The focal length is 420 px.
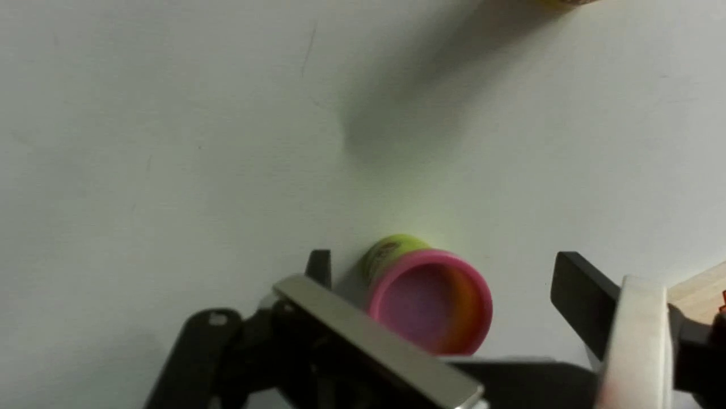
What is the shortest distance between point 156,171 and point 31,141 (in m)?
0.051

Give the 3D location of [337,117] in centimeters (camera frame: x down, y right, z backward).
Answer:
(-4.1, -1.3, -19.3)

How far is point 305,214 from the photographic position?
0.649 ft

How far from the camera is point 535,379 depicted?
0.082m

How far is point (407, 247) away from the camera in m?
0.178

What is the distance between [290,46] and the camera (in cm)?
18.6

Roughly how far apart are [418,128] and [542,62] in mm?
69

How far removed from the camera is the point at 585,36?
202mm

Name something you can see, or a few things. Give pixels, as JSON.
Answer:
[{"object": "pink tub", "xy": [428, 297]}]

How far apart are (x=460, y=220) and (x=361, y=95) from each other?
7.9cm

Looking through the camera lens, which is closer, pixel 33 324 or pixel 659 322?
pixel 659 322

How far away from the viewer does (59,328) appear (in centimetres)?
19.2

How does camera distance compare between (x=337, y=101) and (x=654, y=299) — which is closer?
(x=654, y=299)

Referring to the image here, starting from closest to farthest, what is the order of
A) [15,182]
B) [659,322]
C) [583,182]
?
[659,322] → [15,182] → [583,182]

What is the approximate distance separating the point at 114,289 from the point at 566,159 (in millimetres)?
228

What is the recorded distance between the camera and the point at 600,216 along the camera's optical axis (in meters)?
0.220

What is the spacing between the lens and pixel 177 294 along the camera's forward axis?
0.196 meters

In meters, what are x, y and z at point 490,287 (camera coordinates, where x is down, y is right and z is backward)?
(0.042, 0.066, -0.218)
